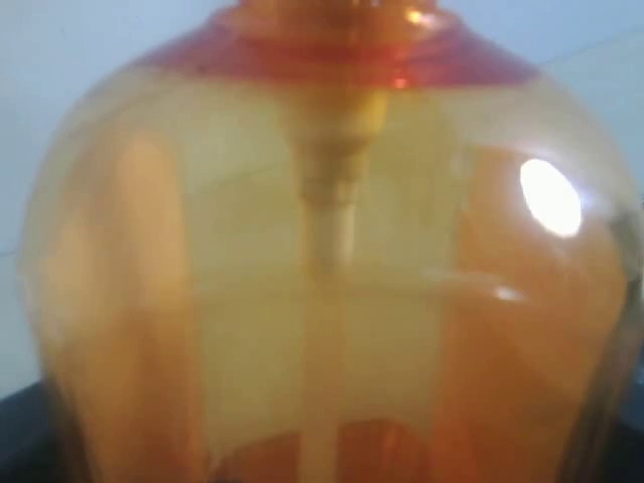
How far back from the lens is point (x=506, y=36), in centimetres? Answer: 51.8 centimeters
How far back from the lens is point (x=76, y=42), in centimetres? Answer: 40.8 centimeters
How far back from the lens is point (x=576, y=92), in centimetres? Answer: 50.1 centimeters
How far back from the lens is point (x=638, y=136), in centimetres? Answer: 41.3 centimeters
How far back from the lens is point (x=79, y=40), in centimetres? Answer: 40.8 centimeters
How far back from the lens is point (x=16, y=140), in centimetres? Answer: 43.4 centimeters
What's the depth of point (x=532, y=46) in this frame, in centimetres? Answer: 53.3 centimeters
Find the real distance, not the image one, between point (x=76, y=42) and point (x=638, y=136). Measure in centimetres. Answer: 46.7 centimeters
